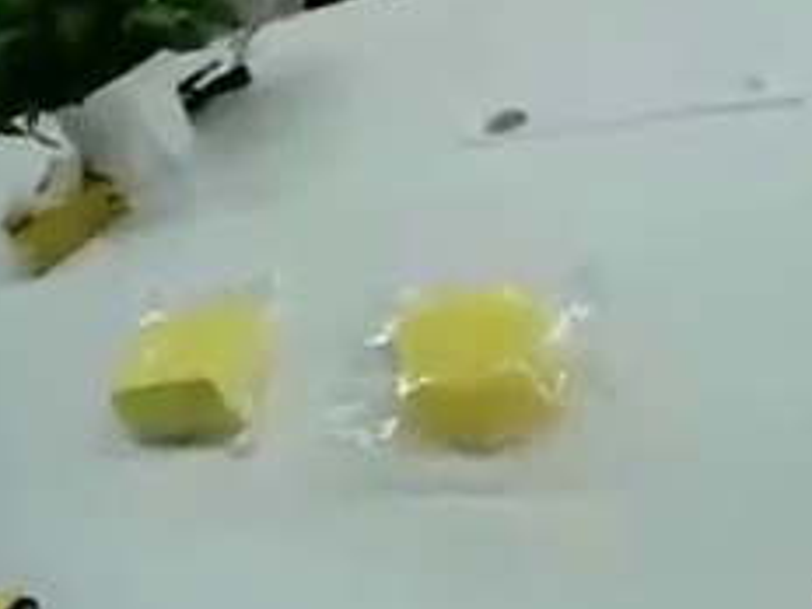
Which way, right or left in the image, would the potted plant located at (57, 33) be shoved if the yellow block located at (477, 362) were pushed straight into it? Left
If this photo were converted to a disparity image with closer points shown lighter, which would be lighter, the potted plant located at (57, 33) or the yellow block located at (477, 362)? The yellow block
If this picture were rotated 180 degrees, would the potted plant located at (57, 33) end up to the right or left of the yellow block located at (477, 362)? Right
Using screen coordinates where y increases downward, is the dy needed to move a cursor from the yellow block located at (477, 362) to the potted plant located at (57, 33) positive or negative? Negative
